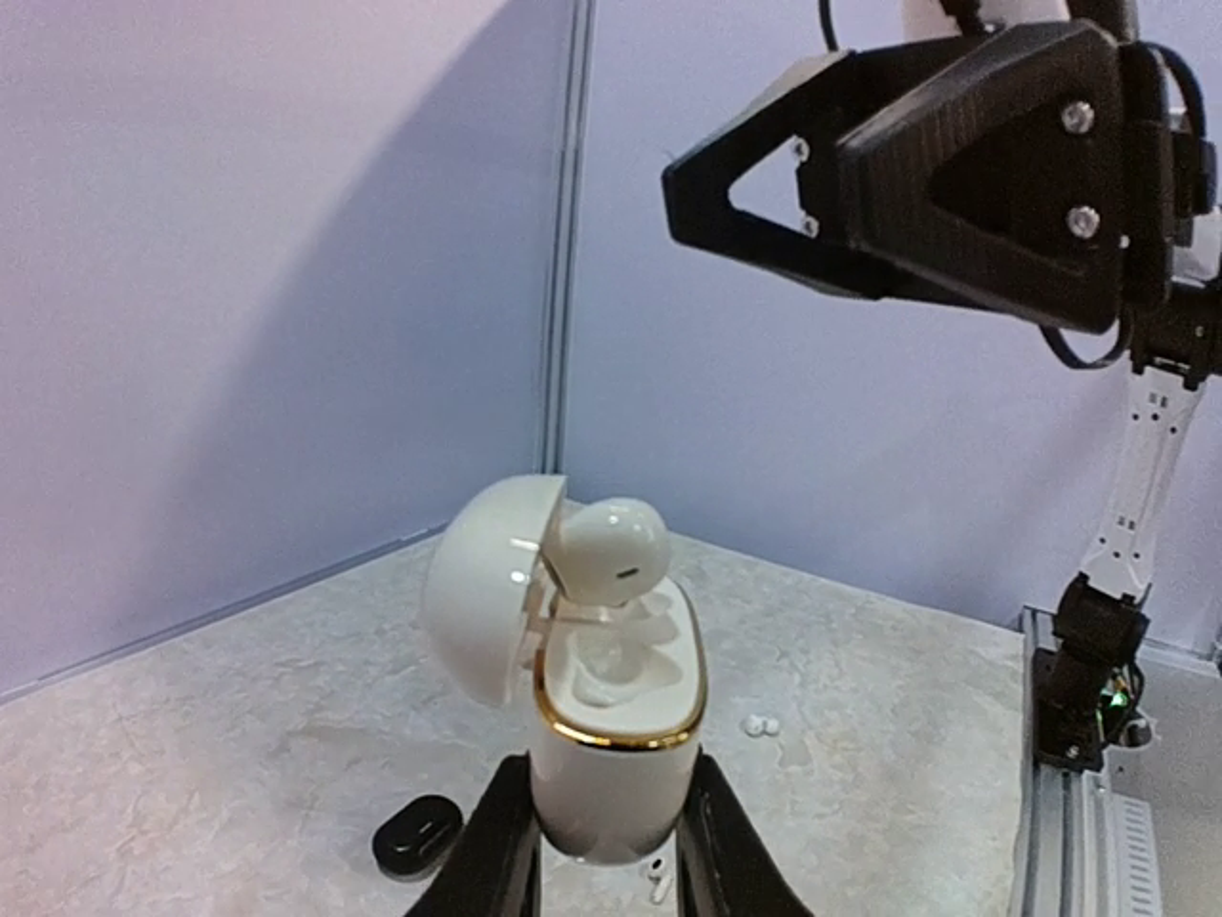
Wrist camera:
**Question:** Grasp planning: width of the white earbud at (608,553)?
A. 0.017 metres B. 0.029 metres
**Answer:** A

